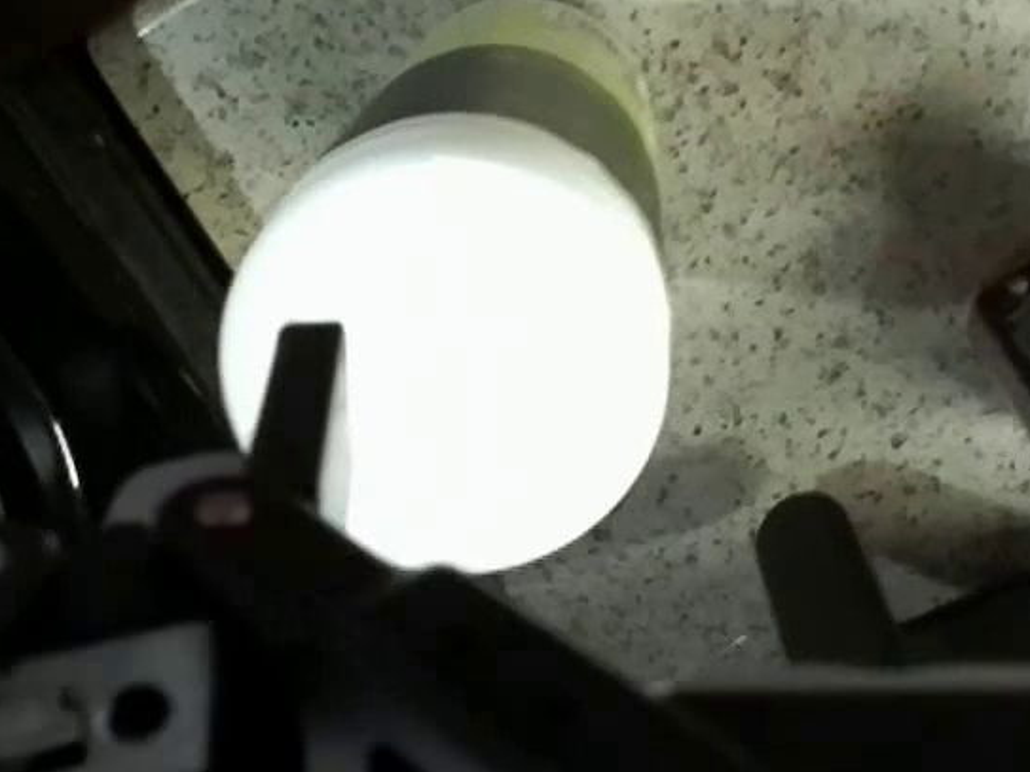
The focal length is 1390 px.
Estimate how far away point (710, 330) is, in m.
0.47
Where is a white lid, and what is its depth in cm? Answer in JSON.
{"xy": [467, 334], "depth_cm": 25.3}
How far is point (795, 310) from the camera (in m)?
0.47
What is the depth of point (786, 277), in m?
0.46
